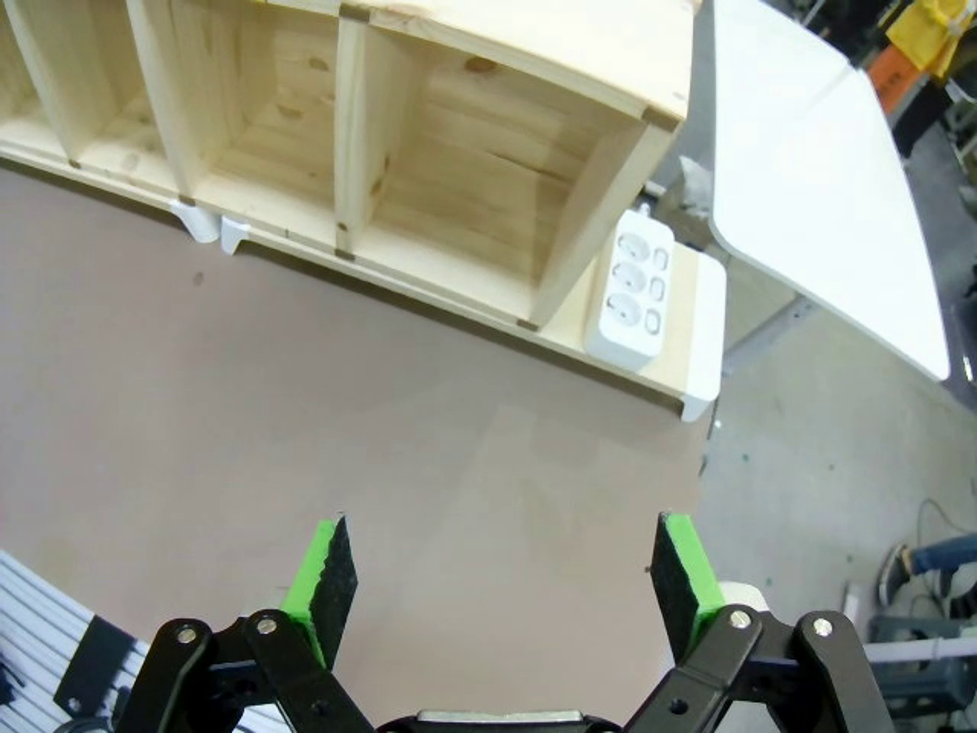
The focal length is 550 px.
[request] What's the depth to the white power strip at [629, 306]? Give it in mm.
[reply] 530 millimeters.
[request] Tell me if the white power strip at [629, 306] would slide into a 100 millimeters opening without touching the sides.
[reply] Yes.
